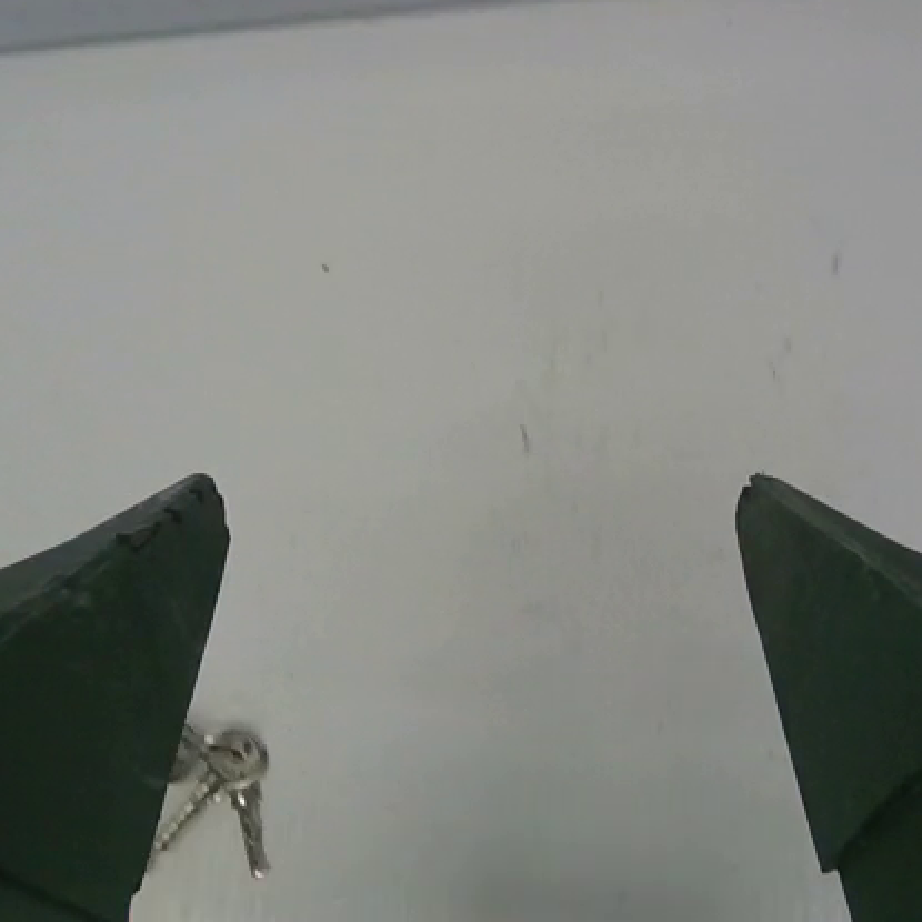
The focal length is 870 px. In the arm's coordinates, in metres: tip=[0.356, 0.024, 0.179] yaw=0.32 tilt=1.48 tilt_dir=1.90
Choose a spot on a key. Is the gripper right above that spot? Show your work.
Key: at (234, 756)
Spot straight below the gripper: (572, 730)
Gap right in the image ~ -0.118 m
Gap up in the image ~ -0.005 m
Image right, in the arm's axes = (cos(yaw), sin(yaw)) = (cos(0.32), sin(0.32)) = (0.949, 0.315)
Image up, in the arm's axes = (-sin(yaw), cos(yaw)) = (-0.315, 0.949)
Move = gap right * image right + gap up * image up = -0.118 * (0.949, 0.315) + (-0.005) * (-0.315, 0.949) = (-0.110, -0.042) m
Goal = tip + move = (0.356, 0.024) + (-0.110, -0.042) = (0.246, -0.018) m
Distance to move = sqrt((-0.110)**2 + (-0.042)**2) = 0.118 m
Lined up (within 0.02 m)? 0.118 >= 0.02, so no
